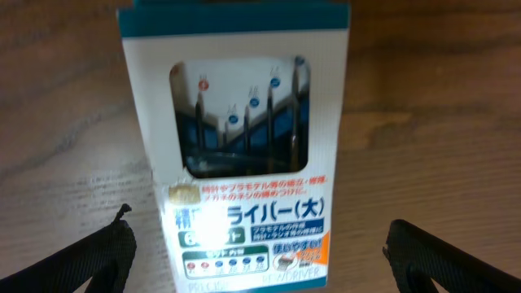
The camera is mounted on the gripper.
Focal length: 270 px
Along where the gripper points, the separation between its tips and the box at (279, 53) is 2.2 cm.
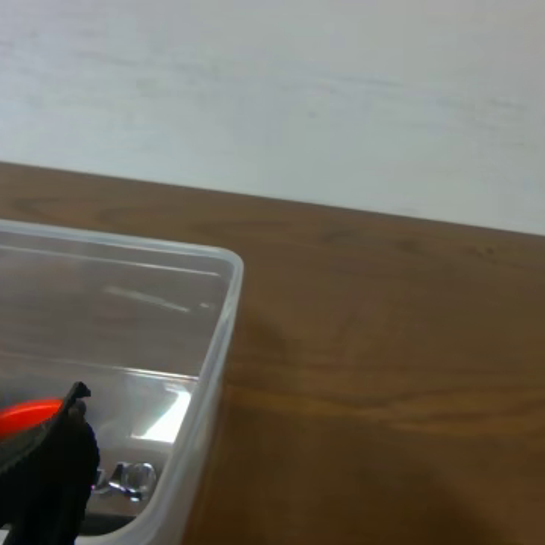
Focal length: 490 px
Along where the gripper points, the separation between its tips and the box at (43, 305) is 20.0 cm.
